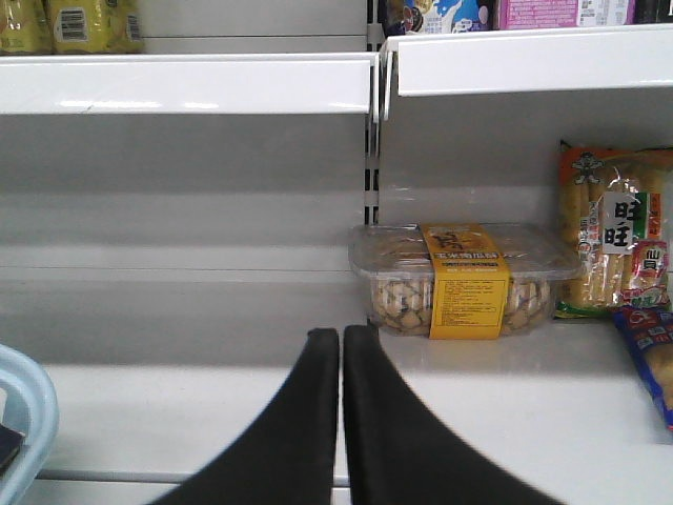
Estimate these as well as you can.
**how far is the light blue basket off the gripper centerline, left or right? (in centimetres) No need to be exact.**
left 20

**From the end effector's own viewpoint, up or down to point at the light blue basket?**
down

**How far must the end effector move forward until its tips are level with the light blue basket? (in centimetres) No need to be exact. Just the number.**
18

